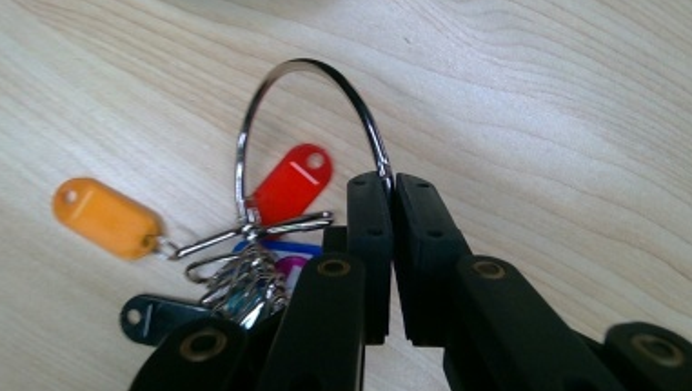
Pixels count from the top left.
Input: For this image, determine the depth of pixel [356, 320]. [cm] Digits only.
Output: 6.1
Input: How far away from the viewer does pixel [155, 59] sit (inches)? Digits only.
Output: 6.7
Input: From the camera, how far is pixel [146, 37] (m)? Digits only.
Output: 0.170
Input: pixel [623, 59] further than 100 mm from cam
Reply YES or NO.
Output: YES
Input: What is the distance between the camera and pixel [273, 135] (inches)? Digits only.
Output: 6.8
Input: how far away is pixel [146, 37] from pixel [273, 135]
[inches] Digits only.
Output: 2.7
